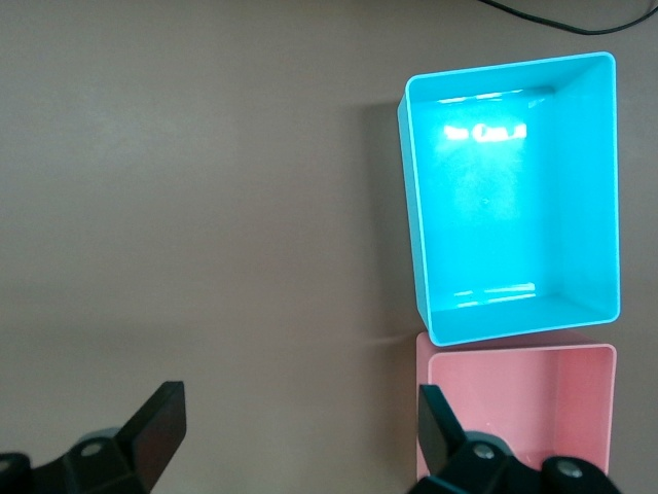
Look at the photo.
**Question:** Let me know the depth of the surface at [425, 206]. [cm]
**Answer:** Around 56.0 cm.

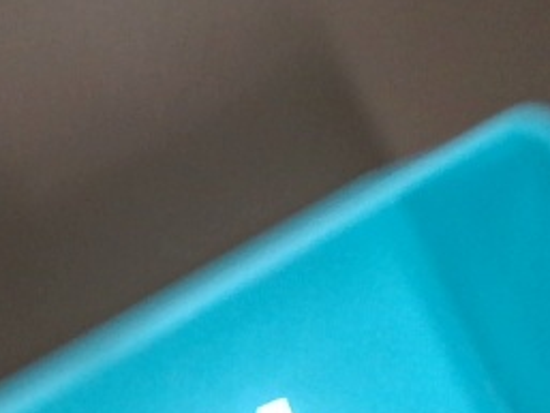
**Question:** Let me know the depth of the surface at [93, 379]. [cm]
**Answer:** Around 29.0 cm.

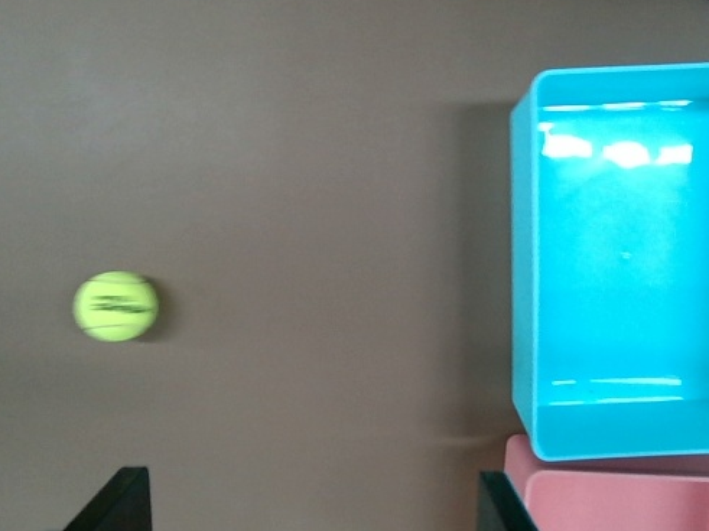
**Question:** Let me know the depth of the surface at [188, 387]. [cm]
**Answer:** Around 56.0 cm.

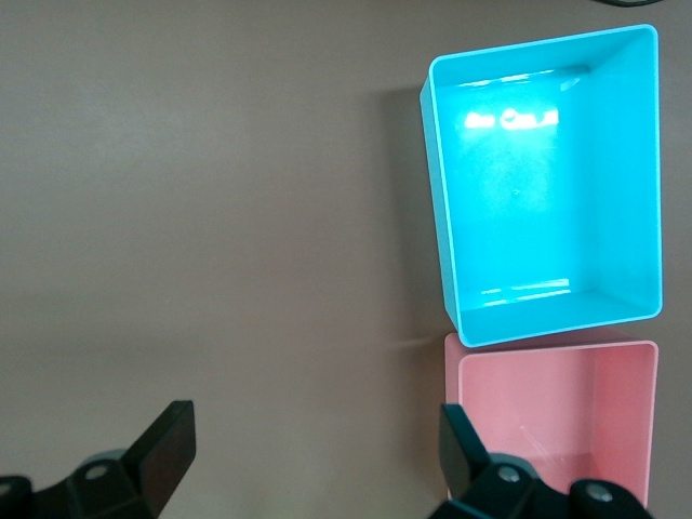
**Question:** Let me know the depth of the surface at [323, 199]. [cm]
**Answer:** Around 54.4 cm.

